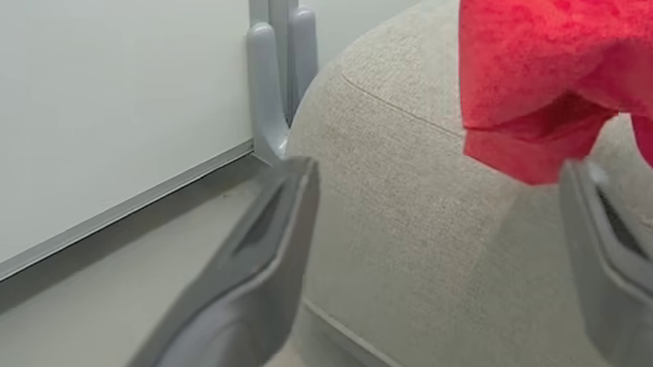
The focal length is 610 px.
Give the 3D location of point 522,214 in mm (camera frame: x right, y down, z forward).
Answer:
(122, 19, 360)

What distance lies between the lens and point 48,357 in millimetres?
642

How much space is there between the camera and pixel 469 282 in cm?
39.4

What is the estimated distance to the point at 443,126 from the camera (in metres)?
0.402

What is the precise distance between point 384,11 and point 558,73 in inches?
30.18

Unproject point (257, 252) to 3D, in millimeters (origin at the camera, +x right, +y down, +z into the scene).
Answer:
(-9, 9, 86)

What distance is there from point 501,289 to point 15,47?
456 mm

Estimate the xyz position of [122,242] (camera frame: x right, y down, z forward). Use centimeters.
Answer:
(-24.0, 6.9, 77.1)

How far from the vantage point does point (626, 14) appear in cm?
15.0

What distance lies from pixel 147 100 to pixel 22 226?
173mm

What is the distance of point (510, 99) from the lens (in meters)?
0.184

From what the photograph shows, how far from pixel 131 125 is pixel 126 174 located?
2.36 inches

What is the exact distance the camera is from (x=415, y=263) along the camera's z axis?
0.422 metres

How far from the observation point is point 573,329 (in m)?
0.351

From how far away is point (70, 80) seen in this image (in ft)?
1.973

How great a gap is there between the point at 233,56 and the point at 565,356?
0.517 metres

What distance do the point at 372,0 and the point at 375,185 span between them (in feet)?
1.686

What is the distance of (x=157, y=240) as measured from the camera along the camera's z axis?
0.774 m
